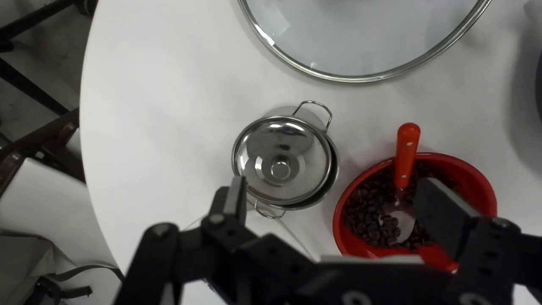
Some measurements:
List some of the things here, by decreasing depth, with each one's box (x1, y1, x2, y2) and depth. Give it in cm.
- red bowl: [333, 153, 497, 272], 31.6 cm
- metal pot lid: [238, 0, 491, 83], 31.0 cm
- metal pot lid: [232, 116, 332, 205], 28.9 cm
- spoon with red handle: [384, 123, 420, 242], 25.2 cm

